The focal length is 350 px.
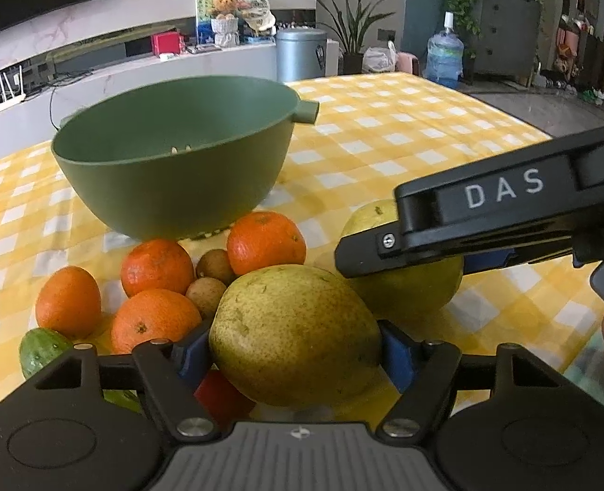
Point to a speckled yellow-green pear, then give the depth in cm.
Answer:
[296, 333], 11.2 cm

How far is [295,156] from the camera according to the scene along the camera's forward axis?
347 mm

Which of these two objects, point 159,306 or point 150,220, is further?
point 150,220

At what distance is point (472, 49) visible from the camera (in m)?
2.24

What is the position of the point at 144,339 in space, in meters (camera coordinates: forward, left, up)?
(0.139, 0.069, -0.041)

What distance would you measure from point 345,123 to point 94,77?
1.46 meters

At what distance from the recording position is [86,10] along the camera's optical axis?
1.19m

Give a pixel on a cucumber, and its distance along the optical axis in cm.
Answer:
[42,351], 12.5 cm

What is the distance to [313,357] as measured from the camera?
0.11m

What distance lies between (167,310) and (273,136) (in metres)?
0.12

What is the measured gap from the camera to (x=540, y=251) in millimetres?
145

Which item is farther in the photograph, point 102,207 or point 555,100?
point 555,100

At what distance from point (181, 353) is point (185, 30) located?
197.6 centimetres

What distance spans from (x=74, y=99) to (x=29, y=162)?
1232mm

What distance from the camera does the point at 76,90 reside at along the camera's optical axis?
1.23 metres

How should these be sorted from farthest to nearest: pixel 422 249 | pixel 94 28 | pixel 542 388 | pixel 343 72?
pixel 343 72 → pixel 94 28 → pixel 422 249 → pixel 542 388

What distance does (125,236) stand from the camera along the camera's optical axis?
0.24 metres

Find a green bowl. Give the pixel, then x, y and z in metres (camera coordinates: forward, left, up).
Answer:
(176,163), at (0.175, 0.067, 0.044)

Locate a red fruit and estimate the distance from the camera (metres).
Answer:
(221, 396), 0.134 metres

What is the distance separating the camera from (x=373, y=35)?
6.974 feet

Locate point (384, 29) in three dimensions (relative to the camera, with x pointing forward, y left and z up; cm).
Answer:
(212.9, -59.8, 154.9)
